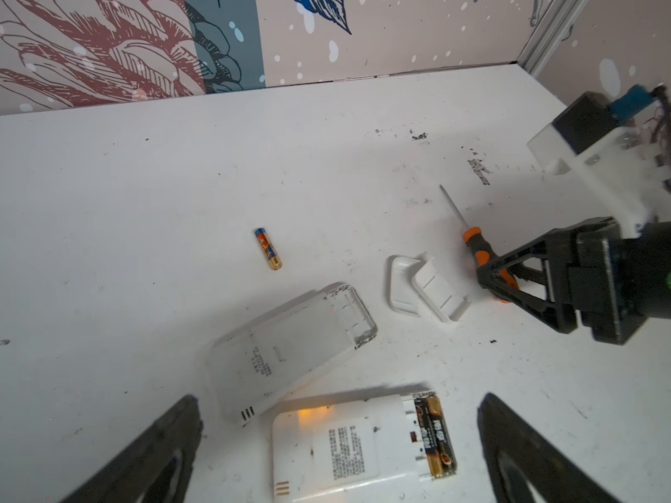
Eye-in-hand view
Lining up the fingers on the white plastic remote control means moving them 0.00 meters right and 0.11 meters down.
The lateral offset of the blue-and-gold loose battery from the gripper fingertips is 0.06 meters left.
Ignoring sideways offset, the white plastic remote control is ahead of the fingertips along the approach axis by 0.05 meters.
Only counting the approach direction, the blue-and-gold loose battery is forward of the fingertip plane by 0.18 meters.
